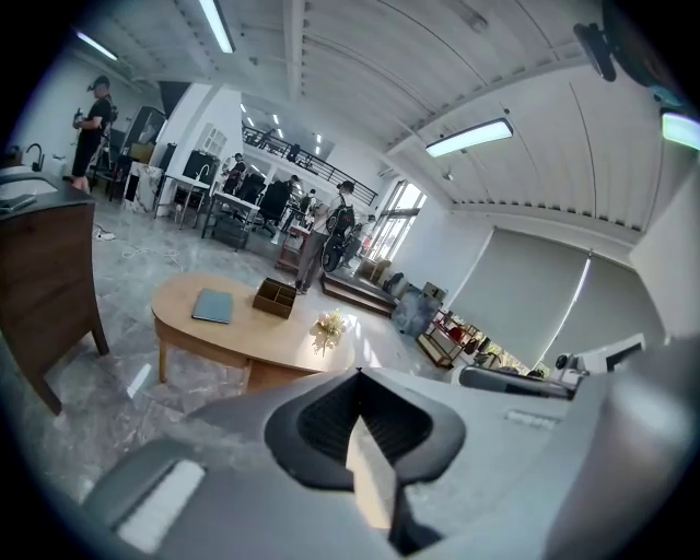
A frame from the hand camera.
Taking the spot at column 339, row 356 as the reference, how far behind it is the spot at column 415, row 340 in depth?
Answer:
The spot at column 415, row 340 is 1.89 m farther back.
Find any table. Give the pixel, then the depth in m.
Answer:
column 236, row 335, 0.53 m
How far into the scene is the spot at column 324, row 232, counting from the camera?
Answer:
It's 1.95 m away.
